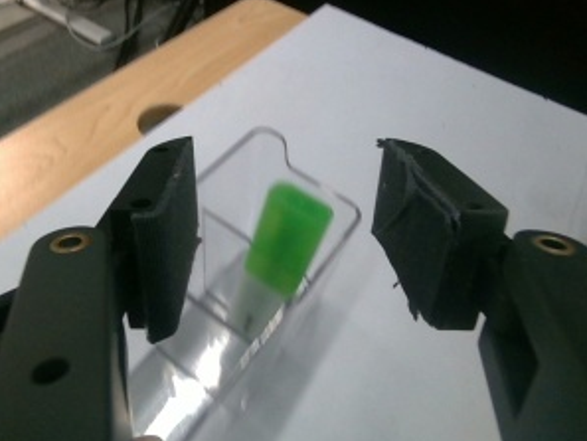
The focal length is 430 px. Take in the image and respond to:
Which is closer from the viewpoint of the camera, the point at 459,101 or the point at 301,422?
the point at 301,422

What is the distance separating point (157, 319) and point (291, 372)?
0.520 ft

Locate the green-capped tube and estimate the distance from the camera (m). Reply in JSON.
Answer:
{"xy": [281, 246], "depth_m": 0.158}

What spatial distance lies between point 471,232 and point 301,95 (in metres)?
0.318

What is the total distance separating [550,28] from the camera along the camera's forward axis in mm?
988

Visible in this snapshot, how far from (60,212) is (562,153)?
0.405m

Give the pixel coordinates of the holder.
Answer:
(236,303)

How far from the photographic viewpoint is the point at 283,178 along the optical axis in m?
0.208

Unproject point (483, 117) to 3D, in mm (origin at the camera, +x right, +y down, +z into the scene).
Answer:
(171, -94, 403)

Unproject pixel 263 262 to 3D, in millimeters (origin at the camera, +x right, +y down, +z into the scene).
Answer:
(-12, 16, 166)

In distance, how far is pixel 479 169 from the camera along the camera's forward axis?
1.173 ft

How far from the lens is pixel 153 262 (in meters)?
0.083

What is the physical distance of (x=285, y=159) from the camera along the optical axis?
204 mm

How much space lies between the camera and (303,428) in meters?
0.217

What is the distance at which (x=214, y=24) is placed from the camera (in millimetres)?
469

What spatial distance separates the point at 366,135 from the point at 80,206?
0.750ft

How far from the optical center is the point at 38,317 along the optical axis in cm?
5.8

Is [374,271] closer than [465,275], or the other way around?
[465,275]

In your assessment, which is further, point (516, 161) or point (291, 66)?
point (291, 66)
